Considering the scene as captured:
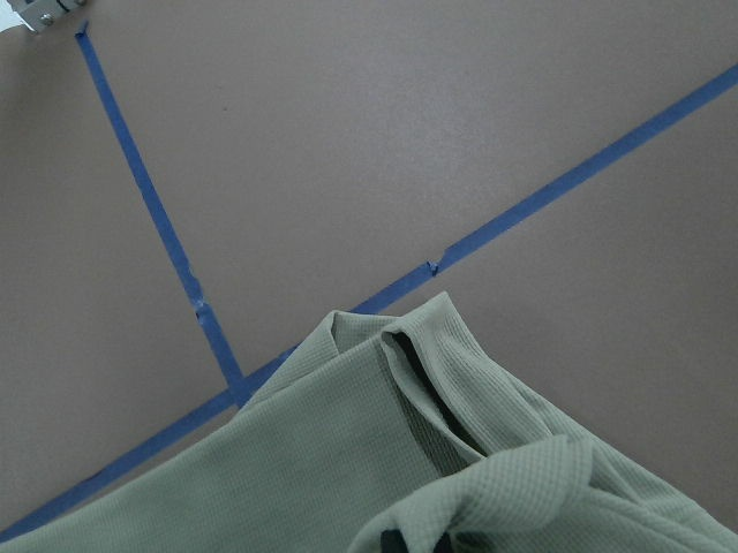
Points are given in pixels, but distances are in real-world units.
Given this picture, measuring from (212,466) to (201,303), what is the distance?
3.73 inches

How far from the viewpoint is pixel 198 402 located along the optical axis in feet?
0.963

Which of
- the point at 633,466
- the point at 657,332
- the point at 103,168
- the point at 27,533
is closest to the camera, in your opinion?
the point at 633,466

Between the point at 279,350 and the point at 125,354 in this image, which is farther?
the point at 125,354

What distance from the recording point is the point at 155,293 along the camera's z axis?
329mm

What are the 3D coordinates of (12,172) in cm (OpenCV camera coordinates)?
(-27.1, -7.8, 40.1)

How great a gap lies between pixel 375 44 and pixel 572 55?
0.423 ft

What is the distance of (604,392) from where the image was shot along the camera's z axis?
251 mm

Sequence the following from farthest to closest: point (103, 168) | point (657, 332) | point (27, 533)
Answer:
point (103, 168) > point (27, 533) > point (657, 332)

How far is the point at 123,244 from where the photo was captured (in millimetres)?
350

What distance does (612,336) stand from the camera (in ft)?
0.852

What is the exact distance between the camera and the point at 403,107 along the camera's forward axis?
1.116ft

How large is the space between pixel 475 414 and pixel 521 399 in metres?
0.023

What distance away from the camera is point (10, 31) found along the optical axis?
470 millimetres

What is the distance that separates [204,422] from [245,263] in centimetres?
9.4

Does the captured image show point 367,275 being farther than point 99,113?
No

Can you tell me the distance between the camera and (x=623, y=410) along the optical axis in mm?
246

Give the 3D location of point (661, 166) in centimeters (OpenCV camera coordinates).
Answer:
(15.6, -5.8, 28.6)

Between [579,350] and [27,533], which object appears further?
[27,533]

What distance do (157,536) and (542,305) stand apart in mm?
228

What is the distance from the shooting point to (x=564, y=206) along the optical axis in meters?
0.290

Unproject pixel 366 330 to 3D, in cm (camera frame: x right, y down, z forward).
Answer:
(-0.2, 2.9, 28.3)

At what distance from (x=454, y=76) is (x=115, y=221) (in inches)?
9.60
